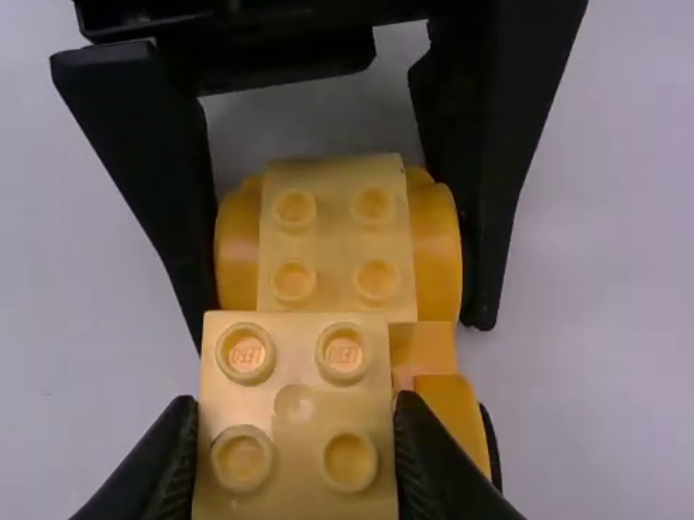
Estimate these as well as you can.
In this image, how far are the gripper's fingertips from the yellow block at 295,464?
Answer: Around 0.5 in.
